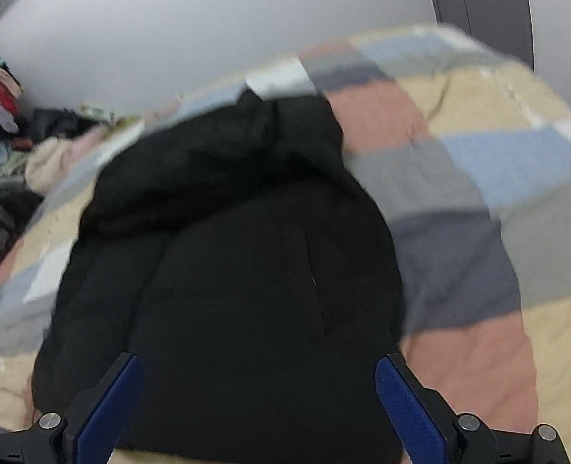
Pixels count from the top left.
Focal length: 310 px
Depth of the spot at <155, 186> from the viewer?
Seen from the camera, the spot at <155, 186> lies at a depth of 44 centimetres.

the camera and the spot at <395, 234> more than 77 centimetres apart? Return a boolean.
false

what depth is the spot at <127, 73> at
In this image, the depth of the spot at <127, 73> is roughly 175 centimetres.

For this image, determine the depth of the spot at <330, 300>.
The spot at <330, 300> has a depth from the camera of 31 centimetres.

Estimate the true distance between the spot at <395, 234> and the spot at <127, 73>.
Measured point to point, the spot at <395, 234> and the spot at <127, 73> are 212 centimetres apart.

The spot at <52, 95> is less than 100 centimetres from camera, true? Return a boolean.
false

